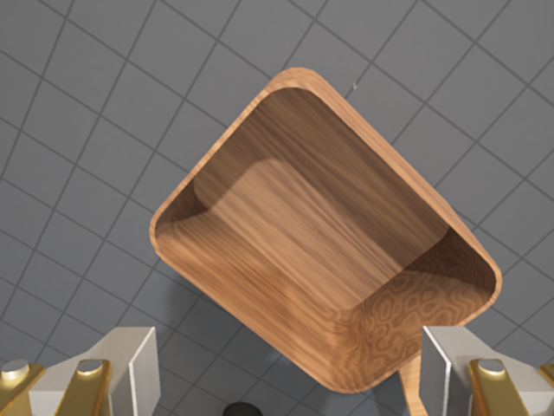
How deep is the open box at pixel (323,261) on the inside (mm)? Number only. 49
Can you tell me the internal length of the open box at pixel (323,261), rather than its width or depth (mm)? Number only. 100
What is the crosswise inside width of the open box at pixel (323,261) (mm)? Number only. 74
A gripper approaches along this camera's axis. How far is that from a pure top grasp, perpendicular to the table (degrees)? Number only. 23
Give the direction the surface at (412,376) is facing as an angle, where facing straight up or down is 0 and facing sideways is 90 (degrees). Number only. 0
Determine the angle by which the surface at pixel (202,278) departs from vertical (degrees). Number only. 1
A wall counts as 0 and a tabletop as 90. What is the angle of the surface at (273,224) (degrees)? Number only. 90
